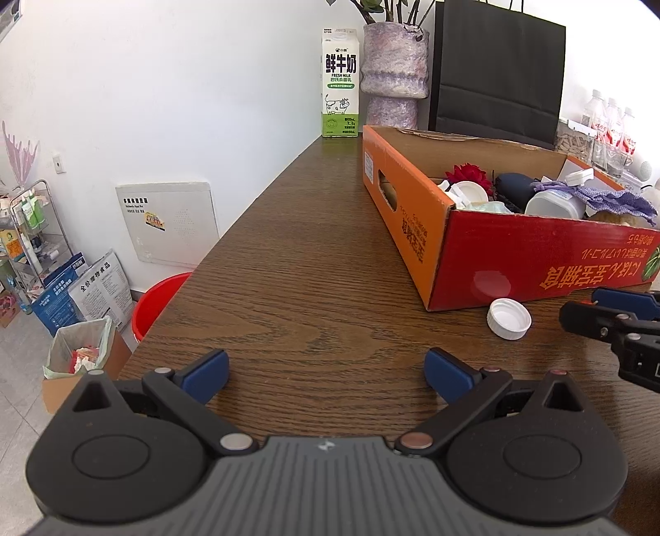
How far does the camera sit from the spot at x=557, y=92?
It's about 15.0in away.

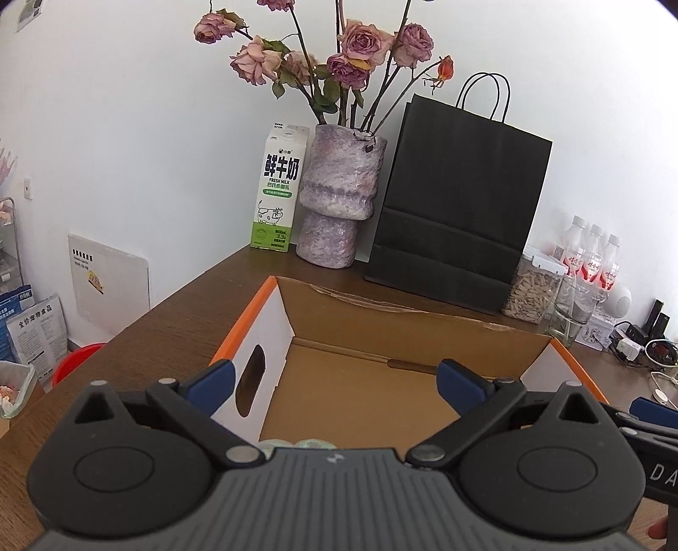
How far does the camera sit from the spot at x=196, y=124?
It's about 23.9in away.

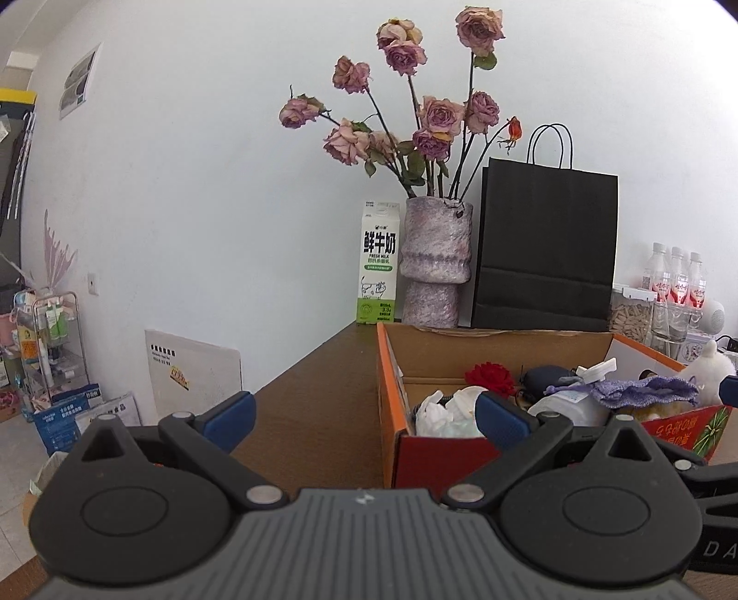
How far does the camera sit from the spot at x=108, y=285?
It's about 40.8in away.

